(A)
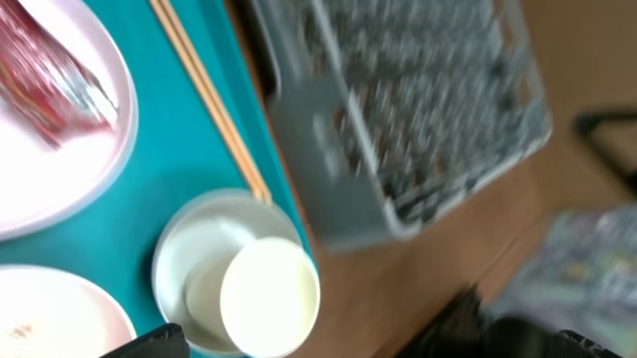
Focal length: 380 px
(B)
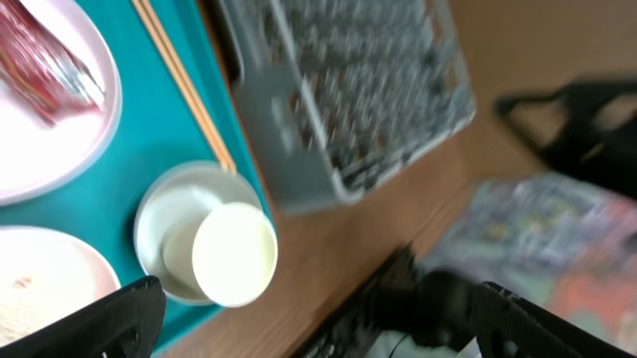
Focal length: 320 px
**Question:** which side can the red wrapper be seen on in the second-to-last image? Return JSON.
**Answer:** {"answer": "left"}

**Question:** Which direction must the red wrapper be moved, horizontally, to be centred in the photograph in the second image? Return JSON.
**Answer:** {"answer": "right"}

